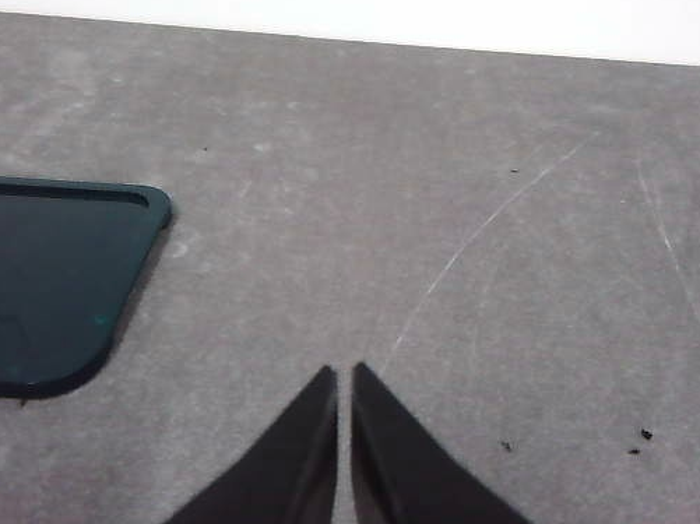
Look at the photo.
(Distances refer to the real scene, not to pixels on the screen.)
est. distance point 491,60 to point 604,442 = 487 mm
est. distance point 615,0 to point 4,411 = 654 mm
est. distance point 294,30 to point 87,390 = 500 mm
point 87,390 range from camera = 264 mm
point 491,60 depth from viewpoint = 658 mm
